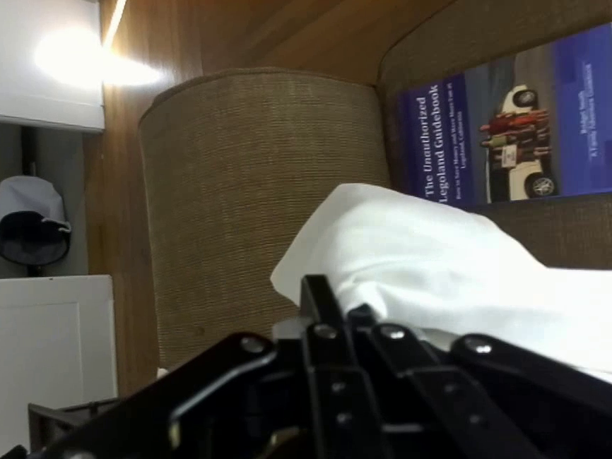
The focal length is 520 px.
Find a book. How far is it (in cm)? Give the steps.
Location: (514, 131)
Endpoints: (506, 57), (521, 199)
Size in pixels = √((521 - 506)² + (199 - 57)²) = 143 px
True size ≈ 15.6 cm
Depth = focal length × true size / size in pixels = 520 × 15.6 / 143 = 56.7 cm
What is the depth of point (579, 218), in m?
0.520
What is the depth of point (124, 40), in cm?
251.0
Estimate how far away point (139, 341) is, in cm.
247.3
